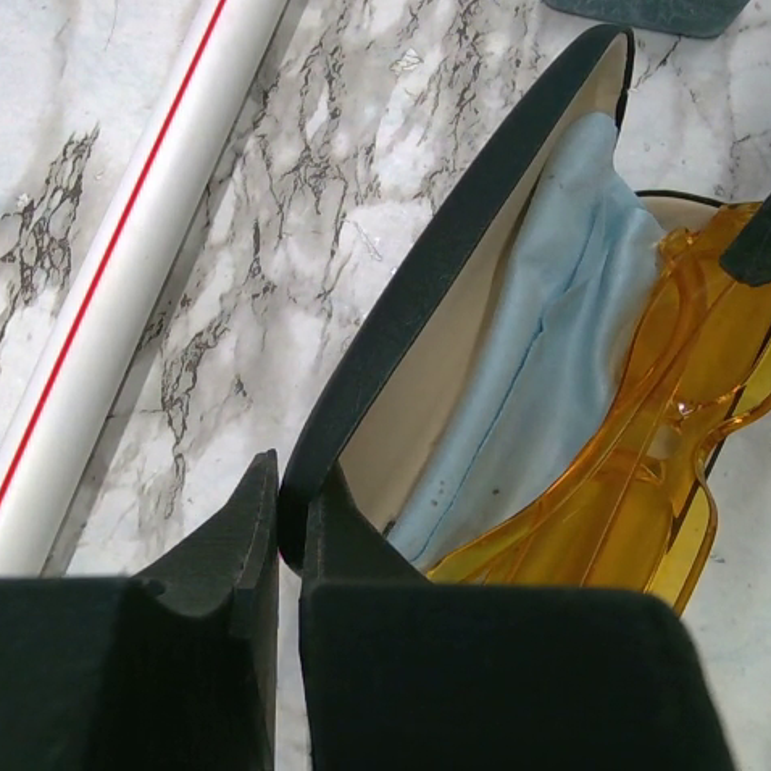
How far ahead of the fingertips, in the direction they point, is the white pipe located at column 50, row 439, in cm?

The white pipe located at column 50, row 439: 2.6 cm.

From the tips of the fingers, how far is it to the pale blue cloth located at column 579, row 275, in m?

Around 0.100 m to the pale blue cloth located at column 579, row 275.

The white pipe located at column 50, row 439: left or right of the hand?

I'd say left.

